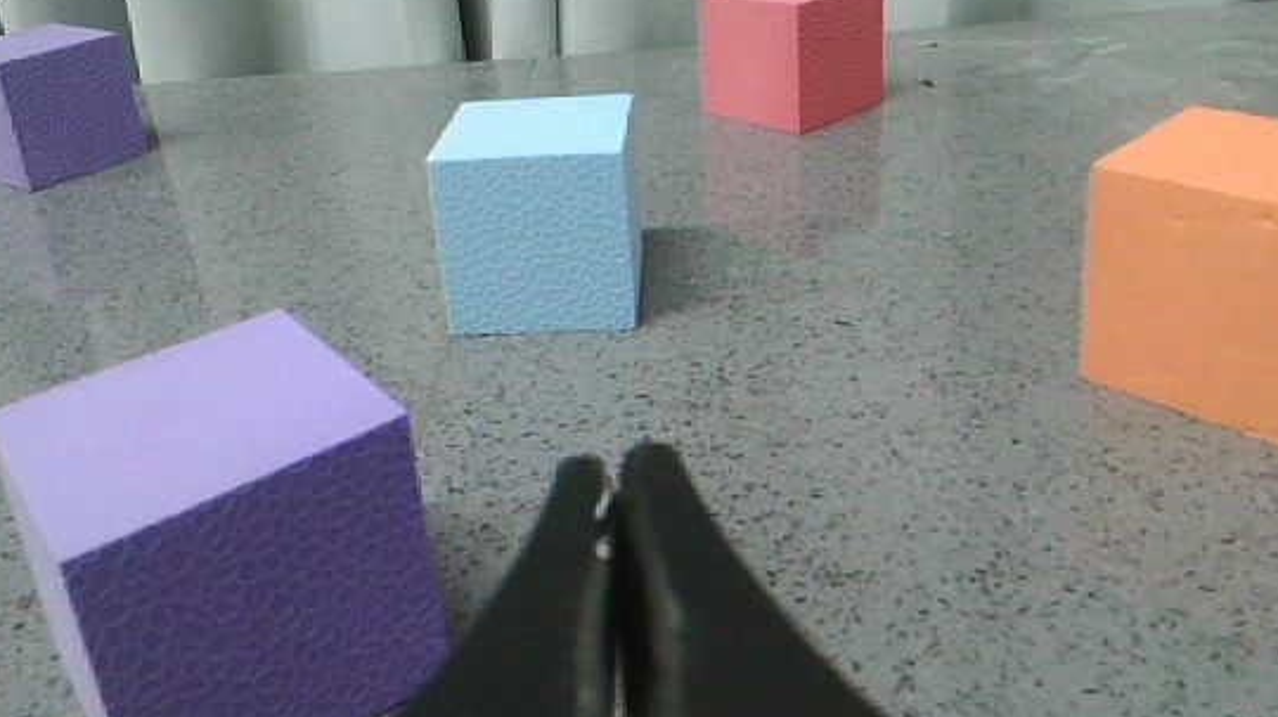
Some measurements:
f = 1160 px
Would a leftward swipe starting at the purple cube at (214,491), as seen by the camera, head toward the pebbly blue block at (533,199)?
no
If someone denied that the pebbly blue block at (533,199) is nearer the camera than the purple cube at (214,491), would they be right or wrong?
right
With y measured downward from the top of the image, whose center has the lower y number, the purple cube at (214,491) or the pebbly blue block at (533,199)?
the pebbly blue block
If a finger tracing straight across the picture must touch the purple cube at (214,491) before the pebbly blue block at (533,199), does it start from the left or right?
left
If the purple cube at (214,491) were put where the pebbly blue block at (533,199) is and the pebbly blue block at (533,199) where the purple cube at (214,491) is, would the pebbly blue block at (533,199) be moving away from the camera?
no
